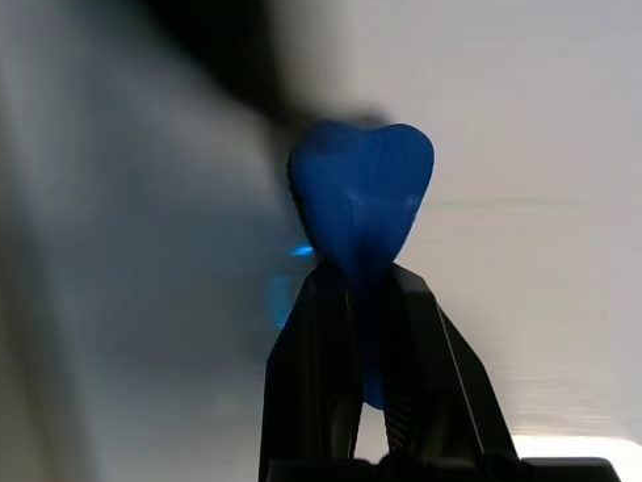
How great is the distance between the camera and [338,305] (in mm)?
107

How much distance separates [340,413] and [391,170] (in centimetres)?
6.7

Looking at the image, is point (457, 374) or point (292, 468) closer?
point (292, 468)

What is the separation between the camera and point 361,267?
13.0cm

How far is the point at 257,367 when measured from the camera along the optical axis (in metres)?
0.170

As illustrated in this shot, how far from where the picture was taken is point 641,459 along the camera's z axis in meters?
0.168

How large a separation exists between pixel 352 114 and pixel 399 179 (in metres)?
0.041

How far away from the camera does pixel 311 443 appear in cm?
7.6

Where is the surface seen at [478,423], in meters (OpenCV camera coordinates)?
(0.025, 0.029, 0.080)

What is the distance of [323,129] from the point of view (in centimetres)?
13.6

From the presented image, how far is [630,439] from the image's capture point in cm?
16.8

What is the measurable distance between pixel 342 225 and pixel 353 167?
0.59 inches

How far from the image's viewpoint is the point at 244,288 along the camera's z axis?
6.72 inches

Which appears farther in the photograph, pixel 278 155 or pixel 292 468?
pixel 278 155

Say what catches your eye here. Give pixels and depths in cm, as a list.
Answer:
- blue eraser (361, 188): 13.0 cm

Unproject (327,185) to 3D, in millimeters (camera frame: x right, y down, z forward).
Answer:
(2, -14, 129)

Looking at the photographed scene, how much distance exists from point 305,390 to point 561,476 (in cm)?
3.9

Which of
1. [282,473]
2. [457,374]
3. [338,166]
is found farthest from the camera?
[338,166]
